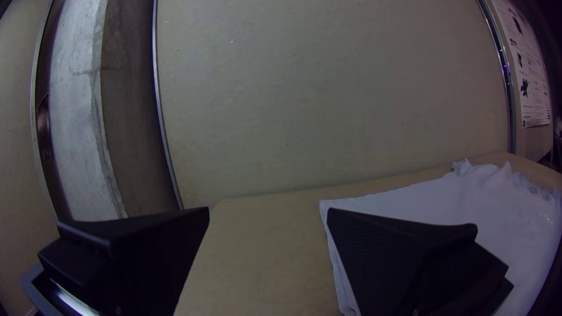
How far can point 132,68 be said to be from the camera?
1.645 ft

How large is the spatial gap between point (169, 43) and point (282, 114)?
46.3 cm

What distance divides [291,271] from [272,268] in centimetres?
2.8

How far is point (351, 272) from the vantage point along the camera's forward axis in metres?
0.08

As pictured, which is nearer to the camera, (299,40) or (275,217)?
(275,217)

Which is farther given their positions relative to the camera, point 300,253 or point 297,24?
point 297,24

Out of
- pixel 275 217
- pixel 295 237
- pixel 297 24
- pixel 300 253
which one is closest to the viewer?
pixel 300 253

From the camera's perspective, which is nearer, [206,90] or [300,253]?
[300,253]

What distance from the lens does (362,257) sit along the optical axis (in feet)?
0.23

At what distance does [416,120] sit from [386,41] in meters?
0.26

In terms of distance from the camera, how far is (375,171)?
0.55m

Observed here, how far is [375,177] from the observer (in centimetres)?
55.1

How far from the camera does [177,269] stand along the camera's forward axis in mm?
67

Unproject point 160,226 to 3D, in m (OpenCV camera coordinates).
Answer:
(-0.037, 0.023, 0.060)

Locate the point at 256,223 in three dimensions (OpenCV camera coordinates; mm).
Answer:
(-25, 131, 402)

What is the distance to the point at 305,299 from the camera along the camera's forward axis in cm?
18.9

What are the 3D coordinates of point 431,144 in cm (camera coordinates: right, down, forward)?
(53.4, -5.3, 50.0)

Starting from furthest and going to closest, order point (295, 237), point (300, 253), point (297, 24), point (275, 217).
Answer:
point (297, 24)
point (275, 217)
point (295, 237)
point (300, 253)

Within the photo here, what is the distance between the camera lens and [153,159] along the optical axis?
0.60m

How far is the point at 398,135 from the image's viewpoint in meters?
0.52

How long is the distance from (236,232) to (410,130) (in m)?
0.57

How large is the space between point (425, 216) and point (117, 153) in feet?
2.43

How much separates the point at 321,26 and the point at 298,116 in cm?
28.7
